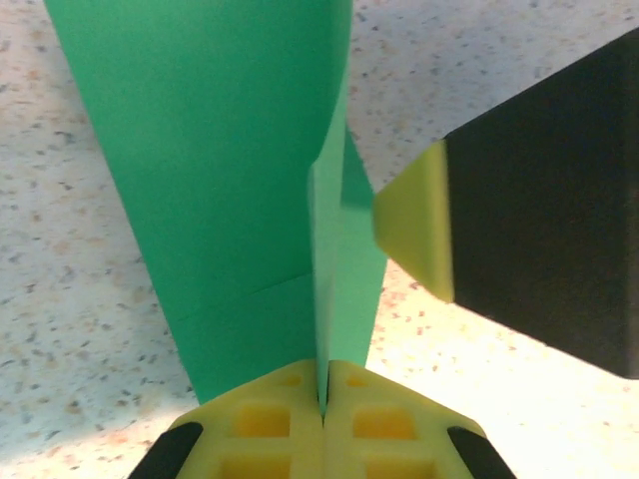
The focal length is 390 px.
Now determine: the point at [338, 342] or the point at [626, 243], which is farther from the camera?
point at [338, 342]

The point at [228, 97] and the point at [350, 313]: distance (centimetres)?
9.0

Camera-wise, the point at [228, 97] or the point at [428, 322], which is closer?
point at [228, 97]

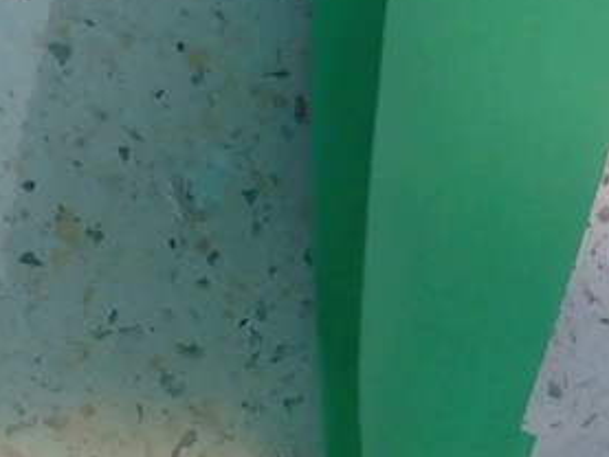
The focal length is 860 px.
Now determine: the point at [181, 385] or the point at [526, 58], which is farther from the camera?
point at [526, 58]

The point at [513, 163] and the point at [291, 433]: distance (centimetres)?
6.0

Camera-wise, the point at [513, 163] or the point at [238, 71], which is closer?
point at [238, 71]

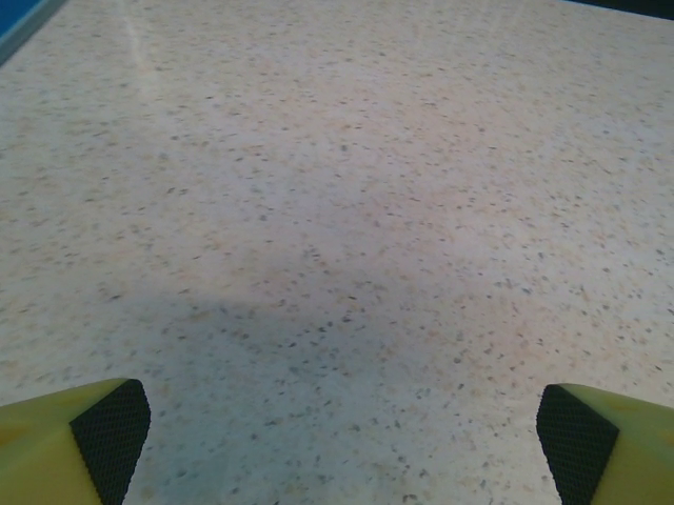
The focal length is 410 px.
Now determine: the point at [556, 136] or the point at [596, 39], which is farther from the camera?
point at [596, 39]

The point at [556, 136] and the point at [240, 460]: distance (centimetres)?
27.1

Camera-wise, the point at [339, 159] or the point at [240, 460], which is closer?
point at [240, 460]

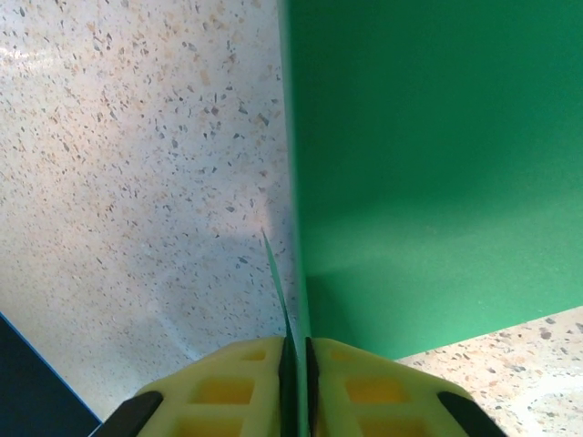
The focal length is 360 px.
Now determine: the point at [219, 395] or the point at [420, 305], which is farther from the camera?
point at [420, 305]

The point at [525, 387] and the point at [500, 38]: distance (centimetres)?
11.2

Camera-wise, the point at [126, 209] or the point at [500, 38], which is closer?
point at [500, 38]

